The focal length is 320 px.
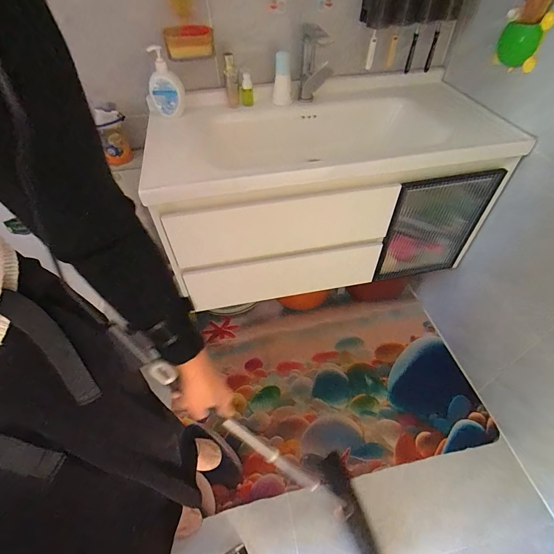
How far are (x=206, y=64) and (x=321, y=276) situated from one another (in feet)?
2.528

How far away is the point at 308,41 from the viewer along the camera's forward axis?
95.7cm

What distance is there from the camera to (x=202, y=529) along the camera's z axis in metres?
0.963

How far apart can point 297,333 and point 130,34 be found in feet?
3.913

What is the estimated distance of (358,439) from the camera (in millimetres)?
1115

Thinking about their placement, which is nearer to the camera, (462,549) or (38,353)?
(38,353)

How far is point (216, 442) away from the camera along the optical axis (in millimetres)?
1111

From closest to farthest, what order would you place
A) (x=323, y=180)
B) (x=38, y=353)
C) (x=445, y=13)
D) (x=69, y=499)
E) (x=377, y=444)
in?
(x=38, y=353) < (x=69, y=499) < (x=323, y=180) < (x=445, y=13) < (x=377, y=444)

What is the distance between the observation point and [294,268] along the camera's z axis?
1.030 metres

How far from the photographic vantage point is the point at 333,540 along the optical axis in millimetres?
924

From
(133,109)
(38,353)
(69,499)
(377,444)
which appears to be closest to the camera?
(38,353)

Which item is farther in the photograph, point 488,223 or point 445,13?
point 488,223

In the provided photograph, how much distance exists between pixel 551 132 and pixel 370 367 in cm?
94.5

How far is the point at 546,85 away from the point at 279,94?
2.383ft

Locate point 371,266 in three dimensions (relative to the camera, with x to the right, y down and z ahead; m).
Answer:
(0.325, -0.035, 1.085)

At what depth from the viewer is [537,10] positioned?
0.708 metres

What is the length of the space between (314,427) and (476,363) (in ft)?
2.212

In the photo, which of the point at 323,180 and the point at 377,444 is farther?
the point at 377,444

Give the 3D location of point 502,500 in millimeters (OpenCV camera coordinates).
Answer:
(712, 707, 996)

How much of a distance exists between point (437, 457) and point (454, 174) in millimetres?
944

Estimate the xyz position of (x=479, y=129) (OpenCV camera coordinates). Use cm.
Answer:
(57.1, -41.6, 89.1)

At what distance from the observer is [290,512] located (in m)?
0.984

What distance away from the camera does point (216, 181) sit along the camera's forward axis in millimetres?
760
